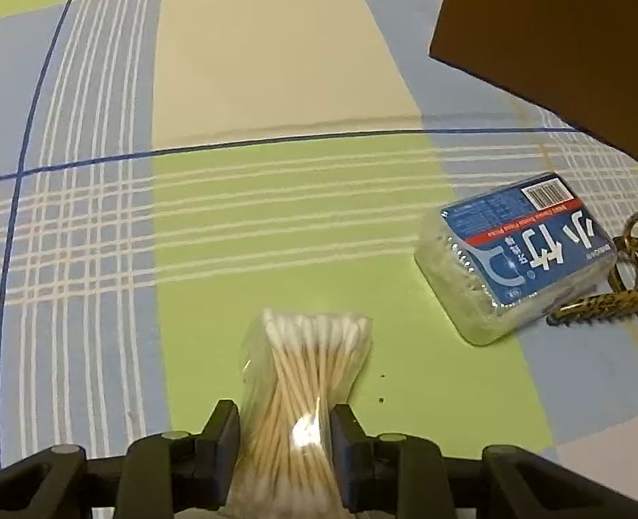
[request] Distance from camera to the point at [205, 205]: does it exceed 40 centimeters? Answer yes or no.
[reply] no
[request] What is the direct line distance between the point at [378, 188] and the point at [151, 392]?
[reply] about 14.1 centimeters
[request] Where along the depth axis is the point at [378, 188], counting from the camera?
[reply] about 24.4 centimeters
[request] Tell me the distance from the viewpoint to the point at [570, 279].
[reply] about 19.5 centimeters
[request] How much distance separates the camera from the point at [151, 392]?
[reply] about 17.9 centimeters
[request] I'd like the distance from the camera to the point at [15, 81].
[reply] about 26.0 centimeters
